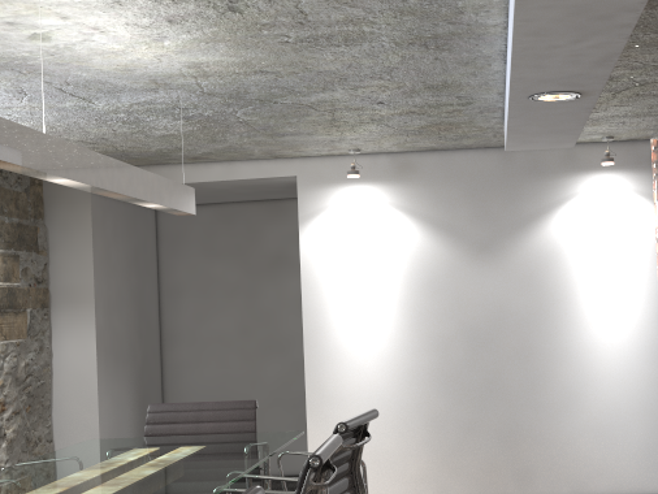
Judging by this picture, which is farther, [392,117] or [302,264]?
[302,264]

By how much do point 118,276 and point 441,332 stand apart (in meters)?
2.24

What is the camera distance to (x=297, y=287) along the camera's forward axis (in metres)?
8.53

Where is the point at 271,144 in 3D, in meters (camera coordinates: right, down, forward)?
(-0.32, -0.58, 6.61)

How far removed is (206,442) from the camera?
15.0ft

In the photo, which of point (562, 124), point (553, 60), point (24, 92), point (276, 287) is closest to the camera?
point (553, 60)

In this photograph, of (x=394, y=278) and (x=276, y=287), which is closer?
(x=394, y=278)

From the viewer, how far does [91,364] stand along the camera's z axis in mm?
7308

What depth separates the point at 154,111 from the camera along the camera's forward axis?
5.40 meters

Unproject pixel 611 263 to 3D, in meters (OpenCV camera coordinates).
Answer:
(1.71, 0.10, 6.87)

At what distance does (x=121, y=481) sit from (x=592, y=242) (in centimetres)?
404

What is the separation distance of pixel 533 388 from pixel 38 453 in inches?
118

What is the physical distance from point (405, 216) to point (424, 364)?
0.92 meters

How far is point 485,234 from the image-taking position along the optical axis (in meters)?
6.99

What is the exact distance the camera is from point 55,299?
24.1 ft

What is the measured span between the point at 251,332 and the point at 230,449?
426cm

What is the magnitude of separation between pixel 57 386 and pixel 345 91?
3.26 metres

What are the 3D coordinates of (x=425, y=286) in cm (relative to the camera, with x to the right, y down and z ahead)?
(59, 24, 703)

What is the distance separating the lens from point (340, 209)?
23.4 ft

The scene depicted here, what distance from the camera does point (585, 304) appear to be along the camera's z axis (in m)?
6.88

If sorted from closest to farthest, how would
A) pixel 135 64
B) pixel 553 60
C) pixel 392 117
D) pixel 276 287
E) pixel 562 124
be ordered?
pixel 553 60
pixel 135 64
pixel 562 124
pixel 392 117
pixel 276 287

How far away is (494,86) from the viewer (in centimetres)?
501

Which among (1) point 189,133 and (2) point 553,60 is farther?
(1) point 189,133
